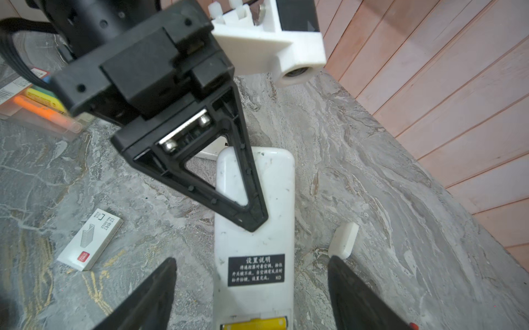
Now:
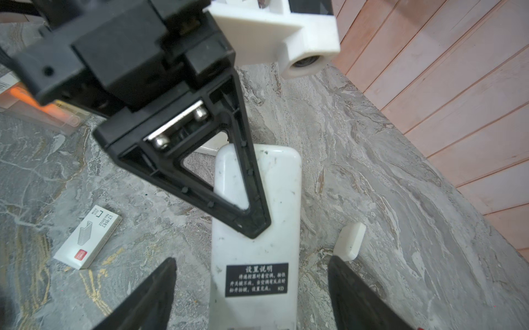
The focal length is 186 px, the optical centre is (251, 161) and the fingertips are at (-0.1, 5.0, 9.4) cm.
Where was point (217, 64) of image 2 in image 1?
[219, 78]
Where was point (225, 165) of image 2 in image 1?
[226, 165]
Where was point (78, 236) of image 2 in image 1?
[81, 238]
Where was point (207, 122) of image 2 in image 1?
[210, 128]
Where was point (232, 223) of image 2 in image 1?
[233, 218]
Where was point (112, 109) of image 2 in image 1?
[127, 118]
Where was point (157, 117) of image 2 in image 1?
[167, 124]
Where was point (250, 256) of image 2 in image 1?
[250, 248]
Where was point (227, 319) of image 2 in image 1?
[230, 307]
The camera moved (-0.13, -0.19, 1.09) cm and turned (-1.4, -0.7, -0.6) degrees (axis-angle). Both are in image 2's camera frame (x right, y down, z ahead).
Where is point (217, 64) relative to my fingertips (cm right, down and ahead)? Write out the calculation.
Match in image 1: (219, 78)
Lens distortion: small
Corrected for the turn = (219, 78) rotated by (1.4, 0.7, 0.6) degrees = (222, 72)
Shift in y = 72 - 64 = 8 px, too small to triangulate
Estimated depth ≈ 7.5 cm
Right of the camera ≈ -1.4 cm
Down from the camera ≈ -3.7 cm
From the fingertips = (right, down, depth) - fingertips = (-1.4, -3.7, 7.5) - (-0.1, 5.0, 9.4) = (-1.3, -8.7, -1.9) cm
Between the fingers? no
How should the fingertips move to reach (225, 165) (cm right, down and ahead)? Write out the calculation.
Match in image 1: (226, 165)
Lens distortion: small
Corrected for the turn = (226, 165) rotated by (1.4, 0.7, 0.6) degrees = (228, 160)
Shift in y = 160 - 165 = -5 px, too small to triangulate
Estimated depth ≈ 10.0 cm
Right of the camera = (x - centre x) · depth / focal length = (225 - 251) · 10.0 / 186 = -1.4 cm
Down from the camera = (y - centre y) · depth / focal length = (165 - 161) · 10.0 / 186 = 0.2 cm
From the fingertips = (right, down, depth) - fingertips = (-1.4, 0.2, 10.0) - (-0.1, 5.0, 9.4) = (-1.3, -4.8, 0.6) cm
Between the fingers? no
